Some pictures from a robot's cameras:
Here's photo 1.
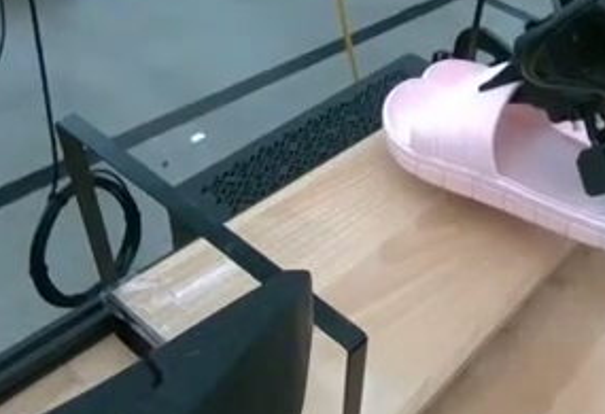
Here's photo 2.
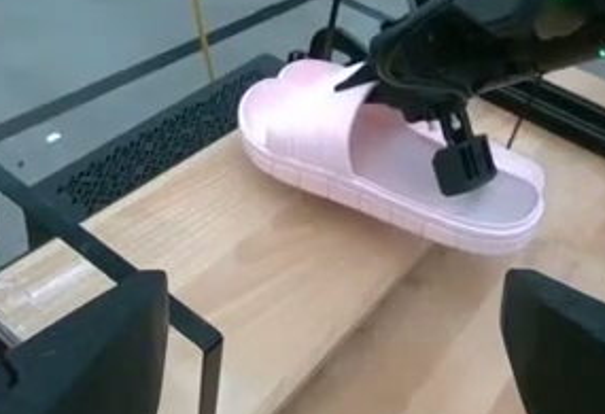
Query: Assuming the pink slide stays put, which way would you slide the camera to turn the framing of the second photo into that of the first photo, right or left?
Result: left
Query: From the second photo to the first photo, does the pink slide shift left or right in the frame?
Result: right
